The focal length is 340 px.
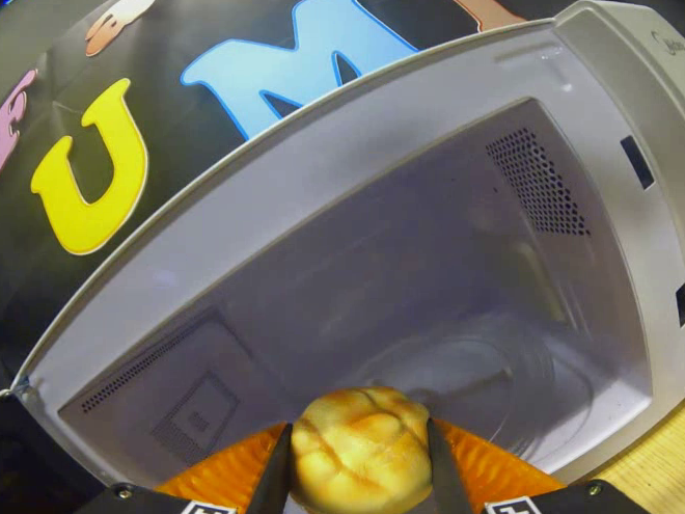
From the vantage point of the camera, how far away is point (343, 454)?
0.363 ft

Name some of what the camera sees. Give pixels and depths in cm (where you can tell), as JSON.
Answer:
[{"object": "cracked crust", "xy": [362, 466], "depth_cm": 10.5}, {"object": "clear glass turntable", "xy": [498, 382]}, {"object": "white microwave oven", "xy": [414, 247]}]

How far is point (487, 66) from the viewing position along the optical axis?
93 mm

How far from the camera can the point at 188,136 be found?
44.7 cm

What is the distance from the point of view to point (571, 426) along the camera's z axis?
0.427ft

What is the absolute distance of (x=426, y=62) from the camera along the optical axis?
0.303 ft

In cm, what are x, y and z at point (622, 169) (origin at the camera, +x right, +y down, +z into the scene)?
(11.2, -4.5, 9.9)

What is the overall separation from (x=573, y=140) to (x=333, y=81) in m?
0.414

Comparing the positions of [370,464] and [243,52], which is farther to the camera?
[243,52]

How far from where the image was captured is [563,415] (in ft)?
0.462

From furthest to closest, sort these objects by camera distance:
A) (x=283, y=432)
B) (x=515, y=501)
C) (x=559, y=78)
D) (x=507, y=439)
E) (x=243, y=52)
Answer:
(x=243, y=52) → (x=507, y=439) → (x=283, y=432) → (x=559, y=78) → (x=515, y=501)

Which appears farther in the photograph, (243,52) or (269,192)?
(243,52)

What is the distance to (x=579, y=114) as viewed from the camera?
0.096 meters

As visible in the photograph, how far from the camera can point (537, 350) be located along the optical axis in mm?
204

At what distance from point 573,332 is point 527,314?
56 mm

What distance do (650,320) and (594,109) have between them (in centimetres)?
11.4

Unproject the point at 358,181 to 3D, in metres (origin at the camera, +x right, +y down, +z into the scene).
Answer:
(0.005, -0.026, 0.100)

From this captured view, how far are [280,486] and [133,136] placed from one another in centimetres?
58.1
